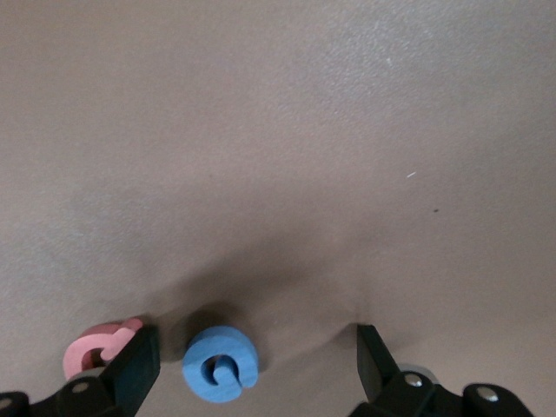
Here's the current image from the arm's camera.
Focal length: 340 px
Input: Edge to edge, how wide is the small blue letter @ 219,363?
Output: 3.2 centimeters
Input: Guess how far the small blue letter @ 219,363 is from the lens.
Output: 14.1 centimeters
